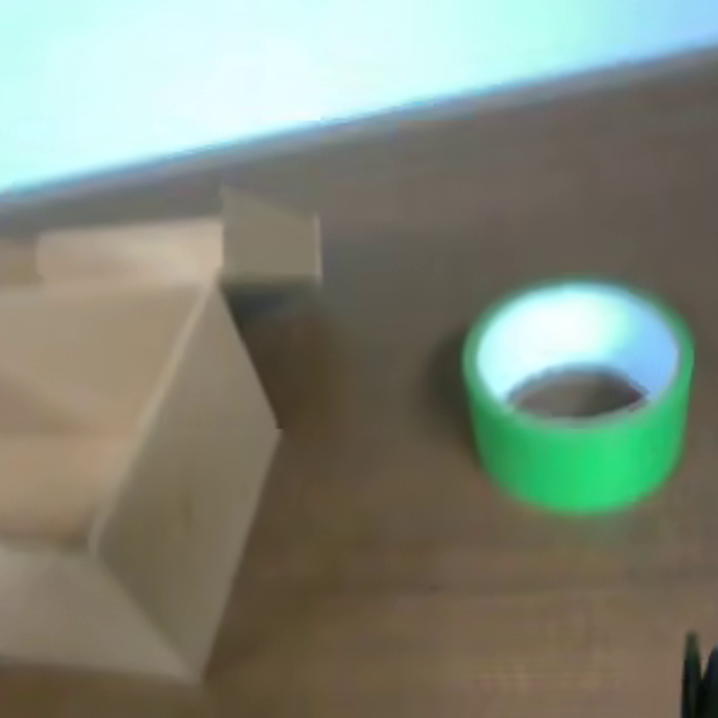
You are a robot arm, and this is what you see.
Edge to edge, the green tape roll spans 0.081 m.
